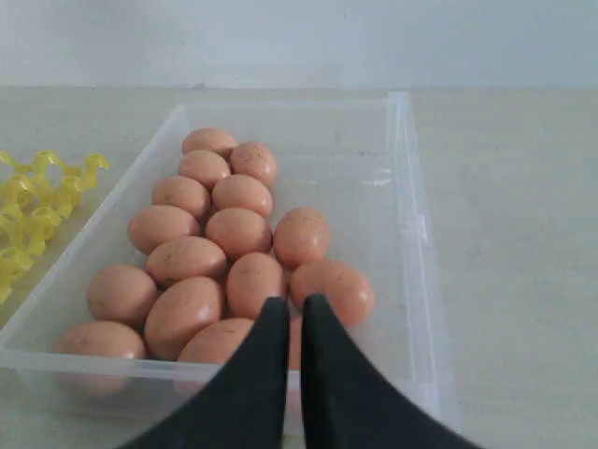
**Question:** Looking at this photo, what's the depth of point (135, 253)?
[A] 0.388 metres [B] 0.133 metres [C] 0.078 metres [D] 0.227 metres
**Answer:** A

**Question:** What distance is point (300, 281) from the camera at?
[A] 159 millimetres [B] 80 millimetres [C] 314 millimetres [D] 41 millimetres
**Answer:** C

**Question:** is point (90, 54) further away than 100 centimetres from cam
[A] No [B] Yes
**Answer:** A

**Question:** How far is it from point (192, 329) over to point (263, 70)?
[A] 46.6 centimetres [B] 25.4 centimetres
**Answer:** A

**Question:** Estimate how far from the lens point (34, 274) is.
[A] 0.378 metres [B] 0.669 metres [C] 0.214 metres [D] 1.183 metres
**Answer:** A

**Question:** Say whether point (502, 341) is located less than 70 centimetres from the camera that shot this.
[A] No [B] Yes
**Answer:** B

